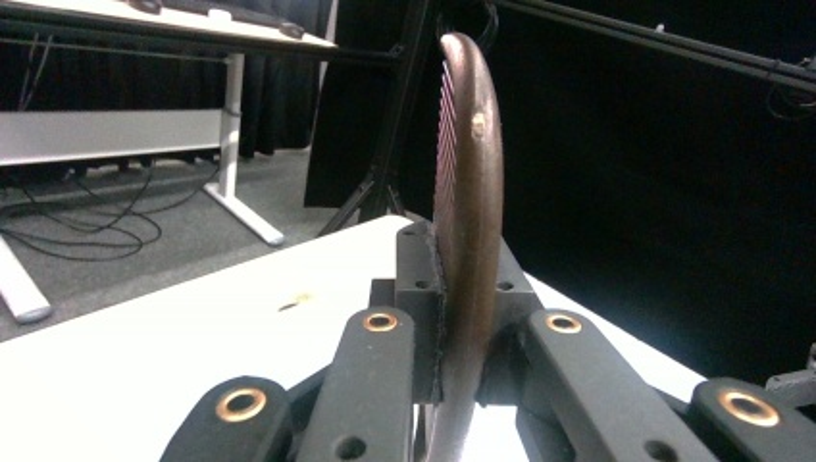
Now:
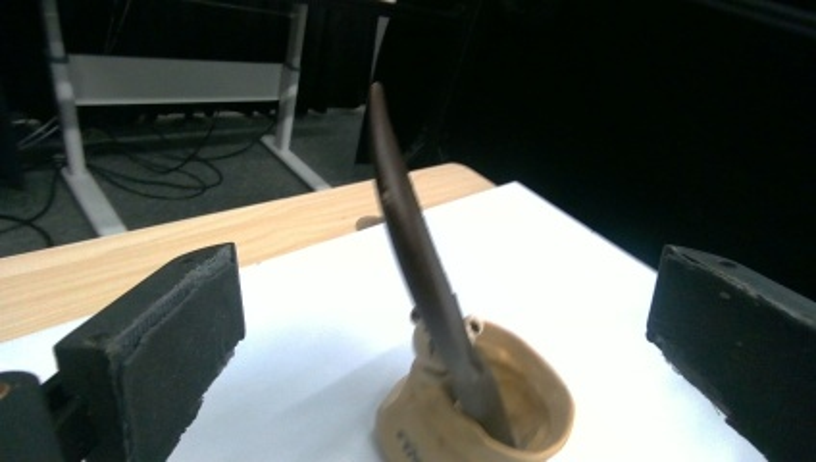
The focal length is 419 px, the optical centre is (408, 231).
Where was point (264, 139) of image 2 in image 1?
[207, 187]
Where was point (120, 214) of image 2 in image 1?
[39, 284]
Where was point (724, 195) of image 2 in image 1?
[664, 216]
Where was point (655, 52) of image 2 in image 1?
[586, 85]
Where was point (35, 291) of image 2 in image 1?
out of view
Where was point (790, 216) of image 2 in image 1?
[725, 233]
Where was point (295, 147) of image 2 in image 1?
[240, 193]
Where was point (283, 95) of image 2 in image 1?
[224, 141]
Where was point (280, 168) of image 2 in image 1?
[225, 216]
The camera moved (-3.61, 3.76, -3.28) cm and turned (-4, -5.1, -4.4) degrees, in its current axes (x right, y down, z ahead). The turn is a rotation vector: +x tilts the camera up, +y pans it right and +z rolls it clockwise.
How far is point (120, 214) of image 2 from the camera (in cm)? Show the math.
Match in image 1: (39, 284)
Lens distortion: small
Corrected for the turn = (39, 284) rotated by (4, 5.1, 4.4) degrees = (100, 227)
Disparity in x = 100 - 120 = -20 px
Pixels from centre = 100 - 408 = -308 px
Depth = (focal length * move right - pixels from centre * move ahead) / disparity = (419 * (-3.61) - (-308) * (-3.28)) / (-20) = (-1512.59 - 1010.24) / (-20) = -2522.83 / (-20) = 126.1 cm
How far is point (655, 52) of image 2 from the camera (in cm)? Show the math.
Match in image 1: (586, 85)
Lens distortion: small
Corrected for the turn = (586, 85) rotated by (4, 5.1, 4.4) degrees = (650, 61)
Disparity in y = 61 - 52 = 9 px, too small to triangulate
Estimated depth ~ 112.2 cm
